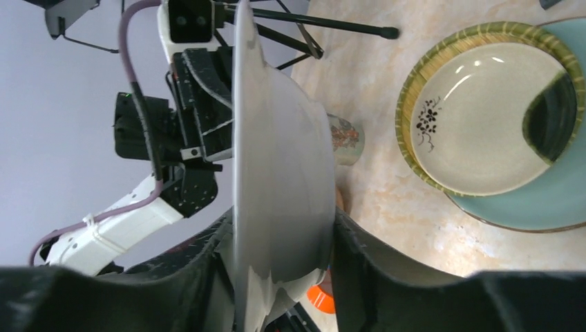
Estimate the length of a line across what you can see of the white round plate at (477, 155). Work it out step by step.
Physical size: about 15.1 cm
Opposite edges: (471, 195), (498, 43)
Apparent size = sqrt((498 - 471)^2 + (195 - 43)^2) = 154 px
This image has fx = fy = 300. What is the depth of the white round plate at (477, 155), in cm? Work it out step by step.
Distance from the camera = focal length * physical size / apparent size = 300 * 15.1 / 154 = 29.4 cm
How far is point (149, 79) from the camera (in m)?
0.708
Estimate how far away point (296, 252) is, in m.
0.106
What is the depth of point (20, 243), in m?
0.682
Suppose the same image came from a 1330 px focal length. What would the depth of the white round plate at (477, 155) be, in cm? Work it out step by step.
Distance from the camera = focal length * physical size / apparent size = 1330 * 15.1 / 154 = 130.4 cm
